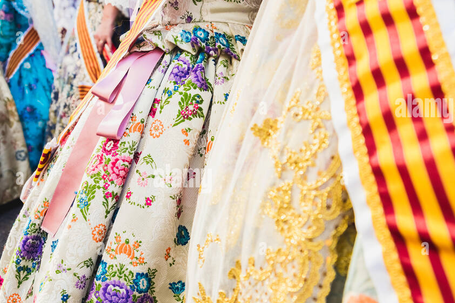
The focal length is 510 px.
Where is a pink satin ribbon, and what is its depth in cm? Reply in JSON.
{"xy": [109, 127], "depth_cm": 103.6}
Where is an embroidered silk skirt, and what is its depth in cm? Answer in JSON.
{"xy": [110, 254], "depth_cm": 98.4}
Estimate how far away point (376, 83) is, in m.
0.633
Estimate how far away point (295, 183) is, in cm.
67.9
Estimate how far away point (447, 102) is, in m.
0.586
